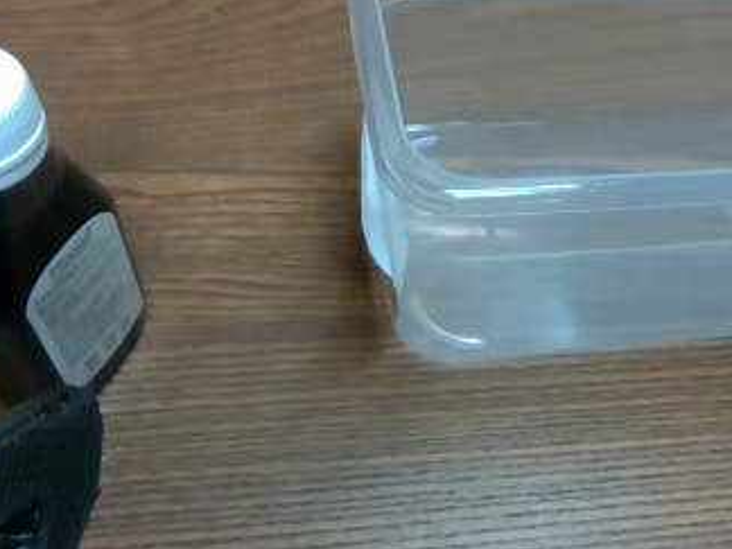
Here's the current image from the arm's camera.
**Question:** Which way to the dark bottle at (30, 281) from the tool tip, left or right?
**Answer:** left

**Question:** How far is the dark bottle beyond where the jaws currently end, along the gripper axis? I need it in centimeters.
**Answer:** about 7.5 cm

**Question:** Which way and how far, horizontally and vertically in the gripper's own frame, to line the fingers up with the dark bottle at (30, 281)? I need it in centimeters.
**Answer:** 10.0 cm left, 2.9 cm down

